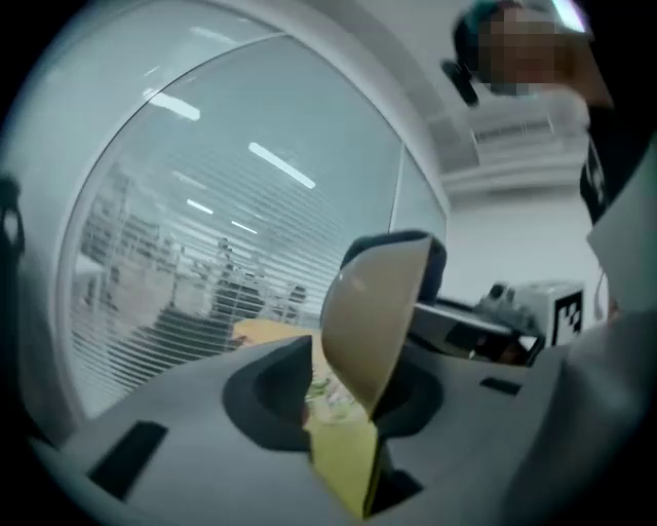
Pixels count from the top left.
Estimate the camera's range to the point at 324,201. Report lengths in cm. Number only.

52.1

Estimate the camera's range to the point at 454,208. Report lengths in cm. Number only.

150.9

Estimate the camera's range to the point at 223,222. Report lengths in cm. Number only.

34.3

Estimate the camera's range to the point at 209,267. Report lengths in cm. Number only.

33.0

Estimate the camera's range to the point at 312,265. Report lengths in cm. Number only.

49.8

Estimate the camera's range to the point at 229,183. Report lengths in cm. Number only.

34.1

